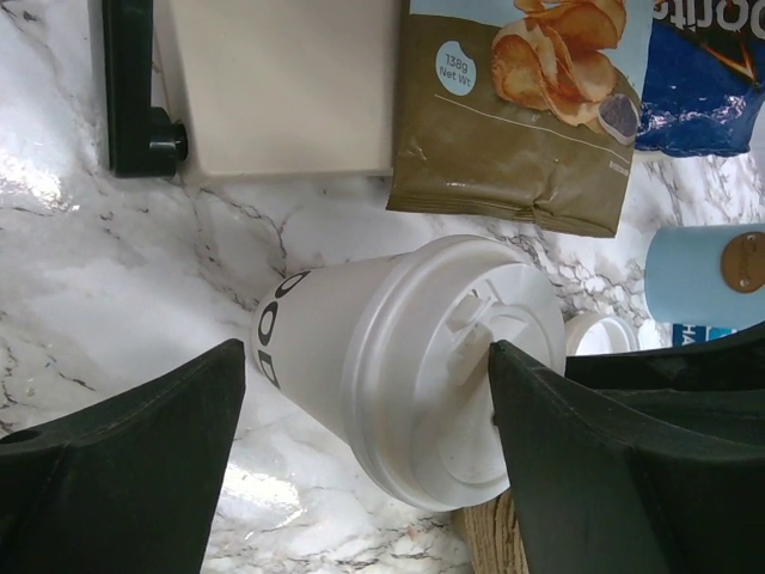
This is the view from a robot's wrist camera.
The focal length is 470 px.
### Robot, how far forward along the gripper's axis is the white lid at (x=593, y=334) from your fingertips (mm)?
132 mm.

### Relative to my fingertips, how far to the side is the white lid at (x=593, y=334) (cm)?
Right by 17.2 cm.

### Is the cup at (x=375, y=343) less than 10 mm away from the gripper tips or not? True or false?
False.

